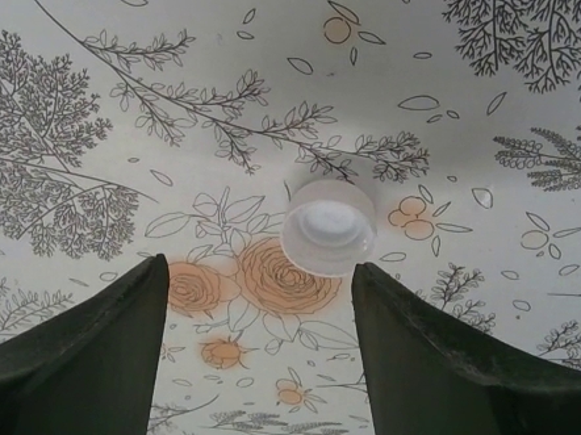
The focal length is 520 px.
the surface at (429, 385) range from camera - 8.1 cm
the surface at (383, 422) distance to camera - 11.1 cm
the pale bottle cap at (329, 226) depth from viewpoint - 17.0 cm
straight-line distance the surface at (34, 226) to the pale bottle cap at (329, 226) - 11.6 cm
